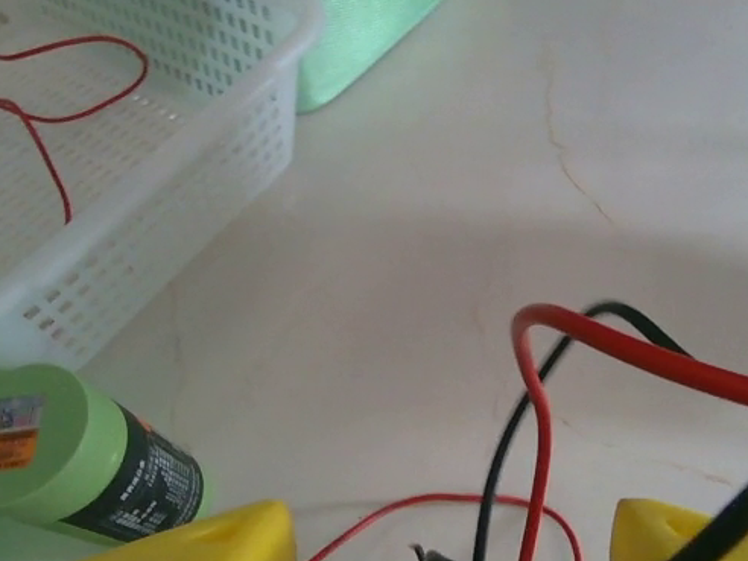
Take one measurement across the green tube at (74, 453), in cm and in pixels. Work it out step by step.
Actual size ~ 4.8 cm
Edge pixels: (59, 525), (89, 390)
Size in the image = sqrt((89 - 59)**2 + (525 - 390)**2) = 138 px
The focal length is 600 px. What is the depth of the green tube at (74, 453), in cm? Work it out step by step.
Depth = focal length * actual size / size in the image = 600 * 4.8 / 138 = 20.9 cm
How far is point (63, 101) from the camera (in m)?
0.42
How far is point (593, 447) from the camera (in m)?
0.29
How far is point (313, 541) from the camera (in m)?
0.27
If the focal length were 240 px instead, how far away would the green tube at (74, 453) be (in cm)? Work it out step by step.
Depth = focal length * actual size / size in the image = 240 * 4.8 / 138 = 8.3 cm
